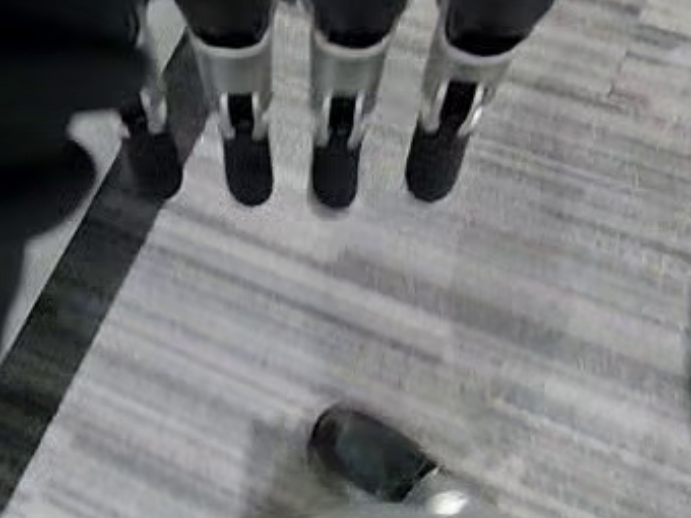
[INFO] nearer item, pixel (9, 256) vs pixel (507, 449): pixel (9, 256)
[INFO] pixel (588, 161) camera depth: 0.65 m
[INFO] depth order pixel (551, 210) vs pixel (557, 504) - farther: pixel (551, 210)
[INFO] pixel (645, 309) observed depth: 0.60 m
